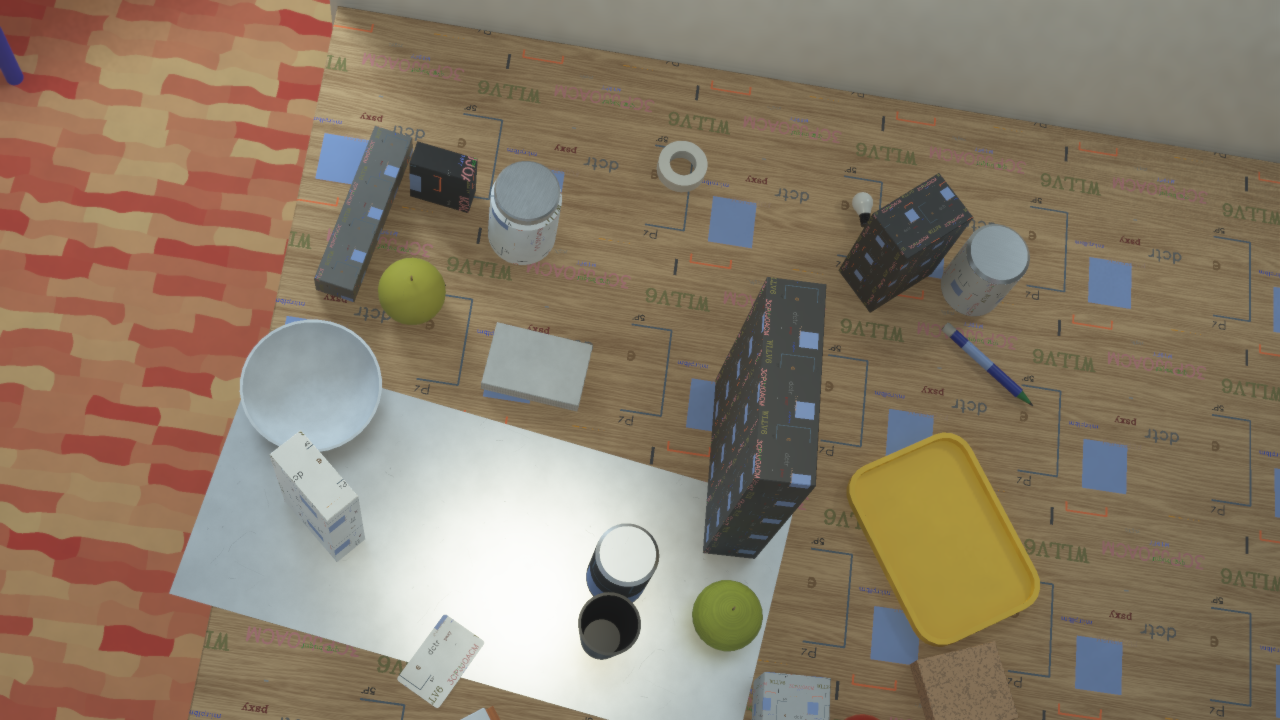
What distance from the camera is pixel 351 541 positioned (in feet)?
5.85

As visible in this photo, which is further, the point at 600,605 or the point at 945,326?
the point at 945,326

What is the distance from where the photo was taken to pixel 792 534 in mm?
1882

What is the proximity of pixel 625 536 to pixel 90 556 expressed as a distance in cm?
112.4

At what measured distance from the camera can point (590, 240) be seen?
196.9cm

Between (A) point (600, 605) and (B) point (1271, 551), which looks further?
(B) point (1271, 551)

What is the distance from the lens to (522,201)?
6.030ft

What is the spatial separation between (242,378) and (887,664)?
76.7 cm

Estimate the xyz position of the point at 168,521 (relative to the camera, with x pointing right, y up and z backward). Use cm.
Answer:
(-71.0, -24.3, -254.2)

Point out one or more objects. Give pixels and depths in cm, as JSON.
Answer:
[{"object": "tray", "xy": [942, 539], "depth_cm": 189.7}, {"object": "box", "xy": [443, 177], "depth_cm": 188.8}]

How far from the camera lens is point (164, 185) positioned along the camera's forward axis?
271.7 centimetres

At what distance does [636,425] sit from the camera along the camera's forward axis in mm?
1902

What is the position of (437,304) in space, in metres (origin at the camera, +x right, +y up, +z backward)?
(-0.224, 0.061, -1.870)

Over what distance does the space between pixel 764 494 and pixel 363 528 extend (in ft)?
1.46

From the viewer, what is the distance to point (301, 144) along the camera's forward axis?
276.8cm

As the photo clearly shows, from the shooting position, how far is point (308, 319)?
1.90 m

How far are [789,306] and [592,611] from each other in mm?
402
